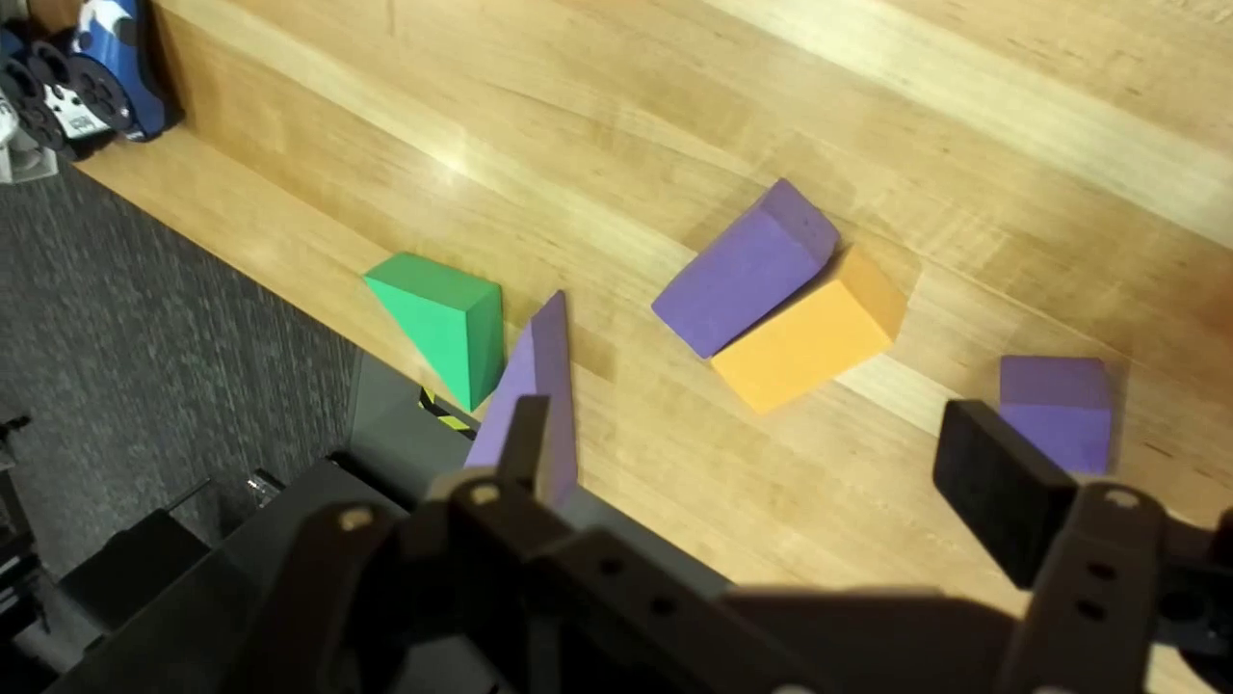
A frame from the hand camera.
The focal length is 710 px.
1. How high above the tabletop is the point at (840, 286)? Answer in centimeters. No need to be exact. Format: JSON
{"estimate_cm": 4}
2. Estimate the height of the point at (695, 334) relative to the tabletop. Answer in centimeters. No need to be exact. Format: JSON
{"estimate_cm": 4}
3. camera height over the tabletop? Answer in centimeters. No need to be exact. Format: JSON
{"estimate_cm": 30}
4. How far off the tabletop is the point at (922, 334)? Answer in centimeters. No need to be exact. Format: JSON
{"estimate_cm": 0}
